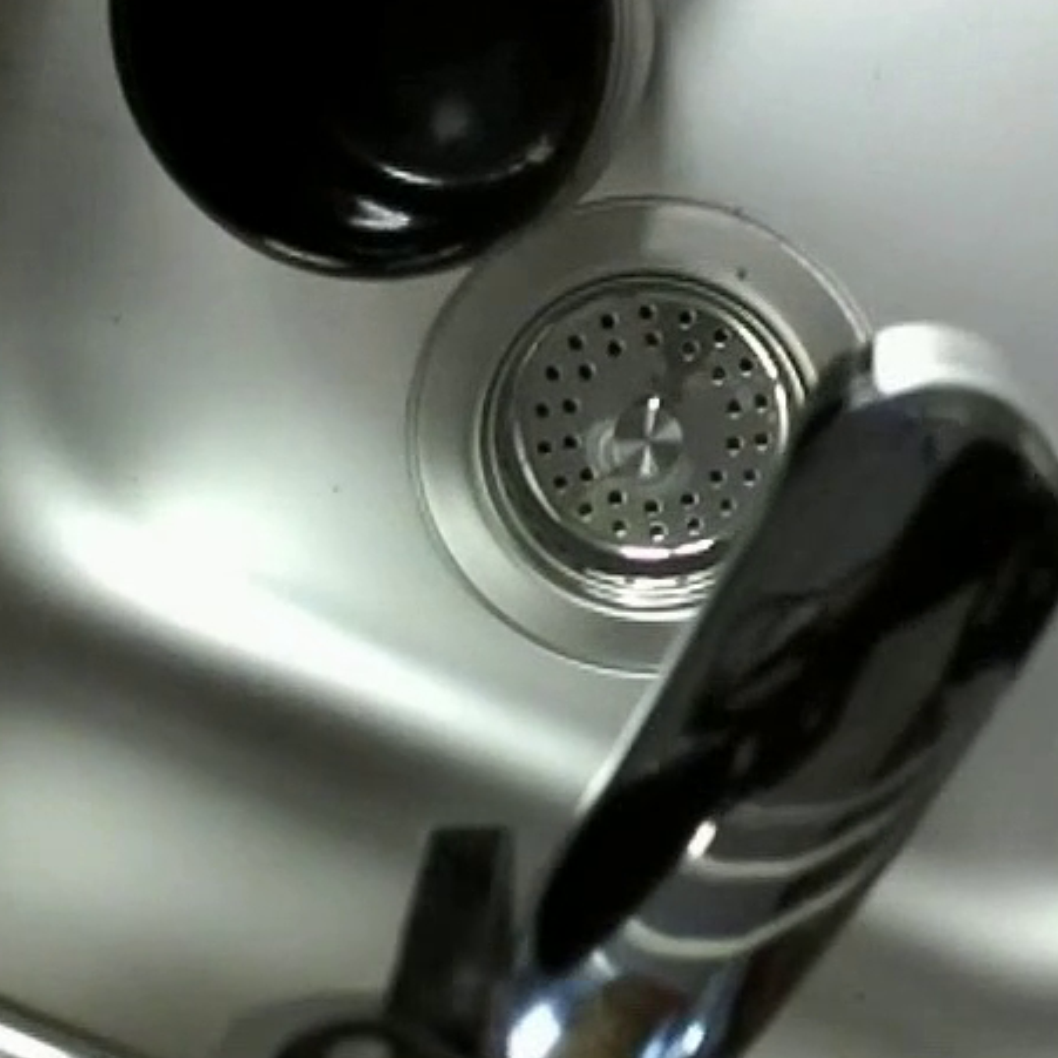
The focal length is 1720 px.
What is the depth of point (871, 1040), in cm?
45.6
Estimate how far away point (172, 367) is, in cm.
42.7
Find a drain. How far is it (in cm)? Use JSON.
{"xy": [629, 346], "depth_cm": 41.8}
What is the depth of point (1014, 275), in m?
0.407
